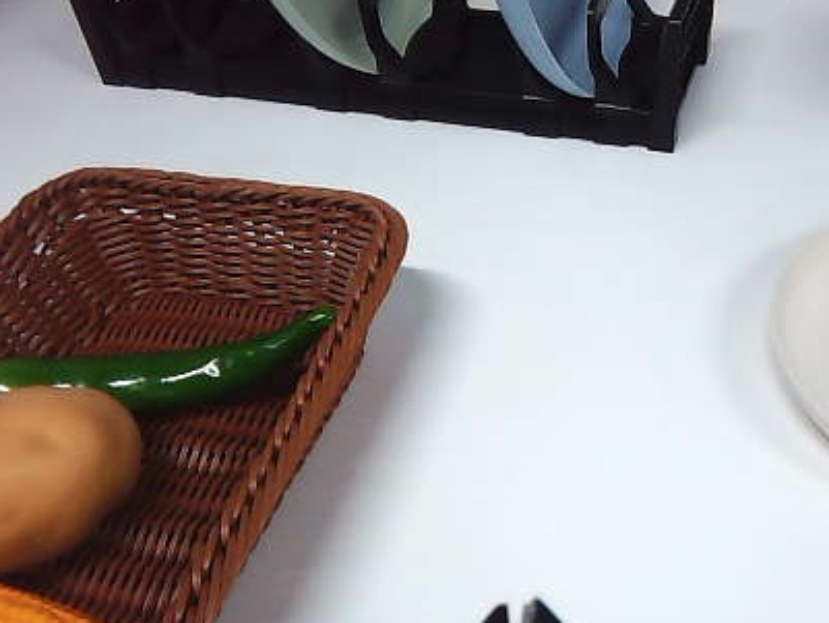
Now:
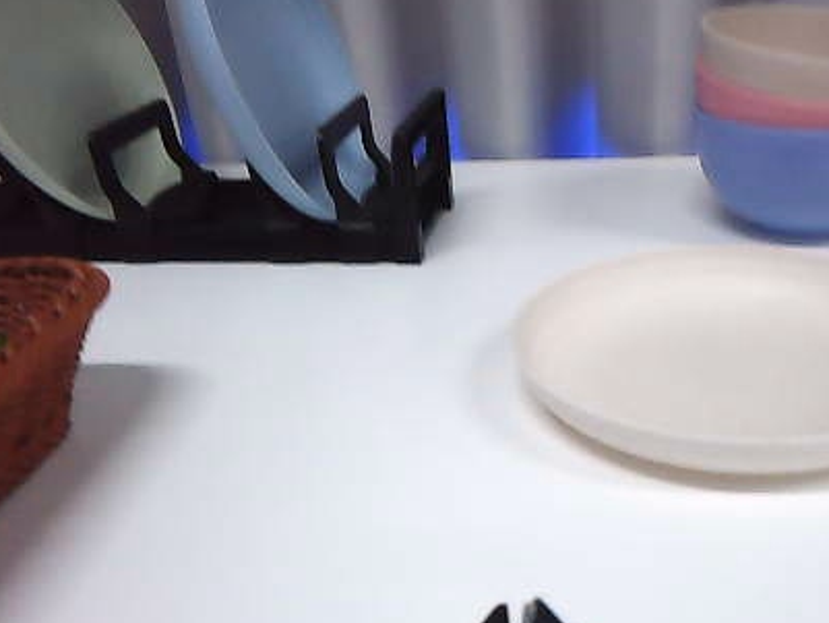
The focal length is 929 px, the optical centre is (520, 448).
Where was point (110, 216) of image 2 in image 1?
[373, 70]
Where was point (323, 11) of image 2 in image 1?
out of view
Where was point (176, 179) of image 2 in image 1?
[428, 10]
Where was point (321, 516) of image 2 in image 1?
[584, 486]
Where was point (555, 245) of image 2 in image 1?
[815, 136]
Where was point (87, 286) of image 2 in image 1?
[390, 236]
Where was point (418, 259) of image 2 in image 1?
[672, 146]
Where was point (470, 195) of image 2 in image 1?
[728, 39]
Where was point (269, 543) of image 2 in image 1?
[541, 510]
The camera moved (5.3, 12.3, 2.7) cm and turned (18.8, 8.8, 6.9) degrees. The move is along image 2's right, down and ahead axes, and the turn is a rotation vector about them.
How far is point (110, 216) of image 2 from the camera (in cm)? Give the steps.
Same point in image 1: (373, 70)
Lens distortion: small
Without the rotation = (373, 70) rotated by (-18.8, -8.8, -6.9) degrees = (212, 414)
Disparity in y = 414 - 216 = 198 px
Pixels from centre = 414 - 448 = -34 px
Depth = (focal length × move down - pixels from centre × move ahead) / disparity = (929 × 12.3 - (-34) × 2.7) / 198 = (11426.7 - (-91.8)) / 198 = 11518.5 / 198 = 58.2 cm
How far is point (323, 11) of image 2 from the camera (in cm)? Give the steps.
Same point in image 1: out of view, so can't triangulate
Estimated depth ≈ 63.9 cm
